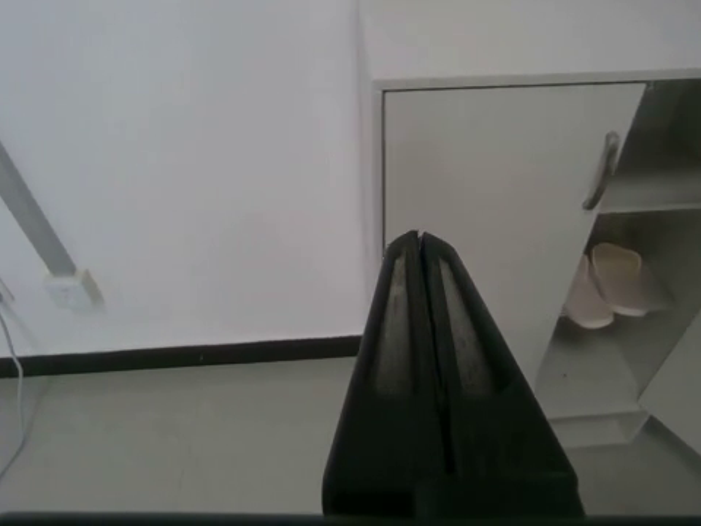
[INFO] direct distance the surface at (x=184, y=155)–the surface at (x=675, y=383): 34.7 in
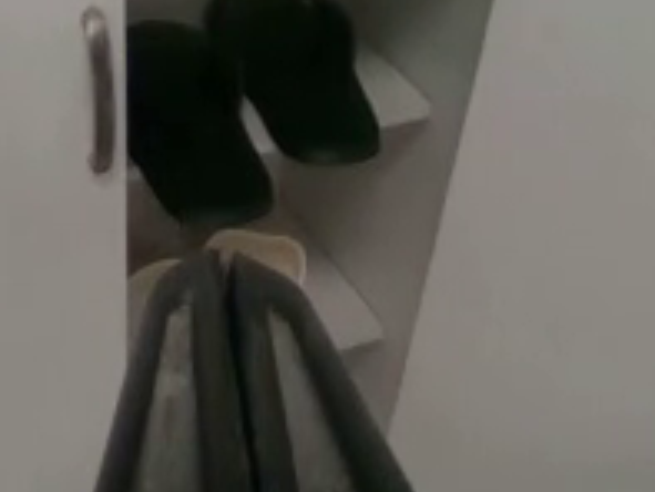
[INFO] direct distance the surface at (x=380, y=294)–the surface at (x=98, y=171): 14.4 in
